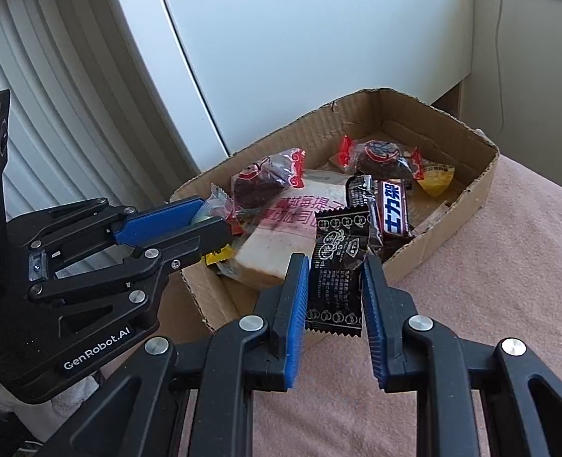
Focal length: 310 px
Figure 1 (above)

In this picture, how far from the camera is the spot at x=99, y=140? I'd say 36.3 cm.
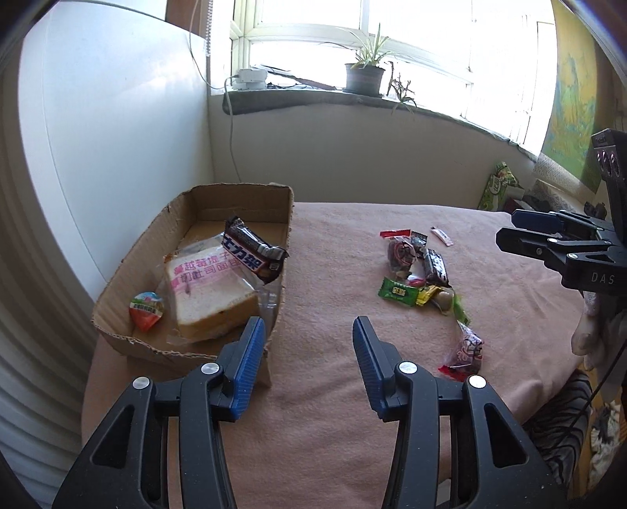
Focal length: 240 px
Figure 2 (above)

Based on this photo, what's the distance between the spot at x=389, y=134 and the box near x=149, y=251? roughly 78.3 cm
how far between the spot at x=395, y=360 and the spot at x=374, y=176 Roughly 82.6 cm in a straight line.
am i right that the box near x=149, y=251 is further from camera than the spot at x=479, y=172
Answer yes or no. no
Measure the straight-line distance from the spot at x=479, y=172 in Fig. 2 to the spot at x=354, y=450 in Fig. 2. roughly 112.9 cm
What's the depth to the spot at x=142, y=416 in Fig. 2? 4.8 cm from the camera.
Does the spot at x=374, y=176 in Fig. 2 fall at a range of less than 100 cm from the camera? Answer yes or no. yes
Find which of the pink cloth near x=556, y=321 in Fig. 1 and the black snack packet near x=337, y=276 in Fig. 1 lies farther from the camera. The pink cloth sits farther back.
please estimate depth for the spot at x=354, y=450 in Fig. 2 Looks like 13.8 cm.
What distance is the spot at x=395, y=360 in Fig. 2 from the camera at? Approximately 8.2 cm.
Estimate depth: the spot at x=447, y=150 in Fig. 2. That's 75.6 cm.
